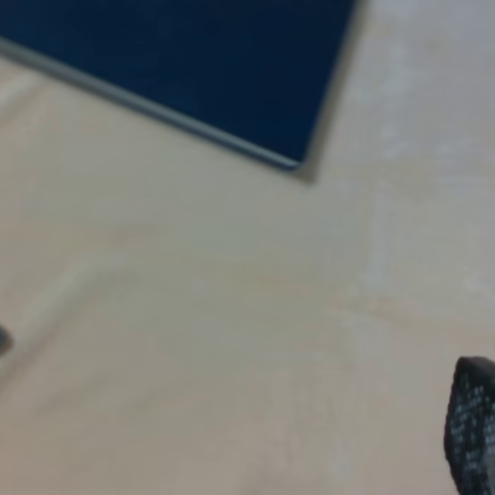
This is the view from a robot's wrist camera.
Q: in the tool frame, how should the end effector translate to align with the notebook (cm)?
Right 2.8 cm and up 2.9 cm.

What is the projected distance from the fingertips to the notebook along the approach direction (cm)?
26.2 cm.

